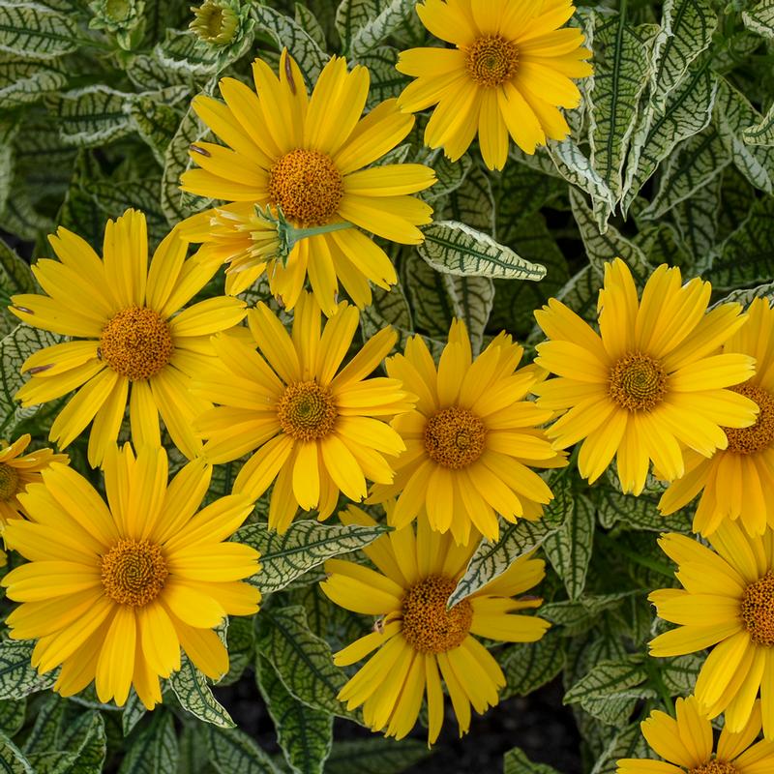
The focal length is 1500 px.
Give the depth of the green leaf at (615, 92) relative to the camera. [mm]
446 millimetres
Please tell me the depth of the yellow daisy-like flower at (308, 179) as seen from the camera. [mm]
422 millimetres
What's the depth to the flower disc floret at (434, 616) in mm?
447 millimetres
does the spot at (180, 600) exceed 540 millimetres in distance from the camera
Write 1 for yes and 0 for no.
0
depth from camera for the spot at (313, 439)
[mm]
422 millimetres
